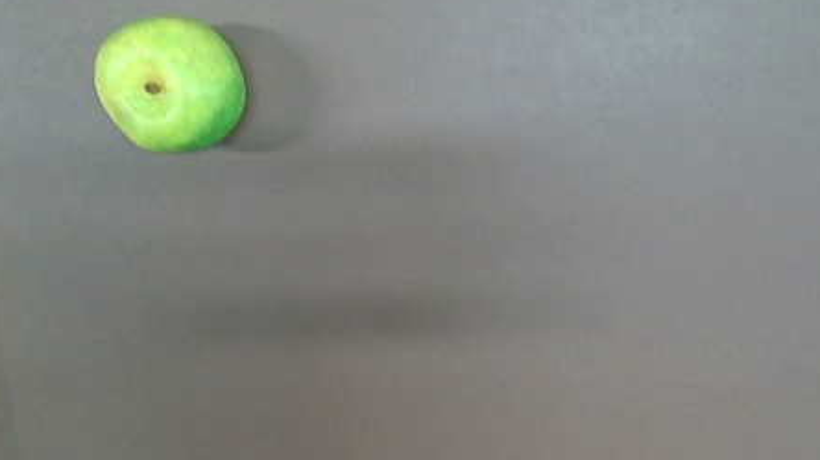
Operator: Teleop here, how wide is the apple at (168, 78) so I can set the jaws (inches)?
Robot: 3.3
